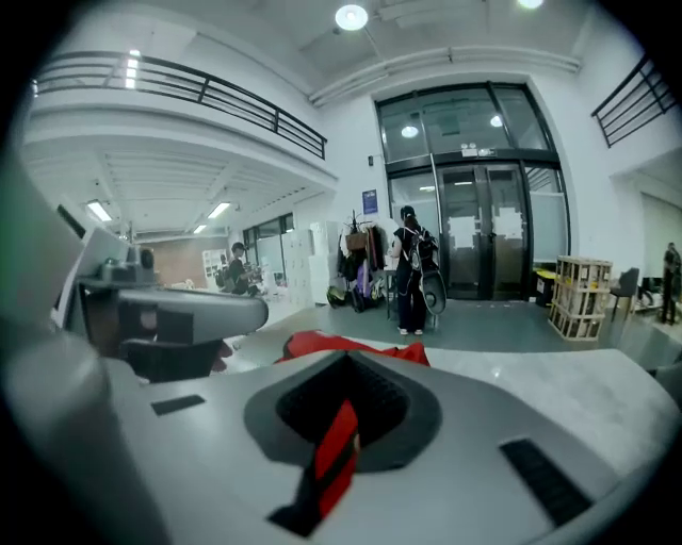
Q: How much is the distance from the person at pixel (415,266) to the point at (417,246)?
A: around 0.20 m
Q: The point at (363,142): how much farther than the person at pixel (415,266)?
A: around 1.24 m
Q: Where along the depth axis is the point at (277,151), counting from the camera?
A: around 1.92 m
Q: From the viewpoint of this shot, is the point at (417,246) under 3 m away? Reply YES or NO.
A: YES
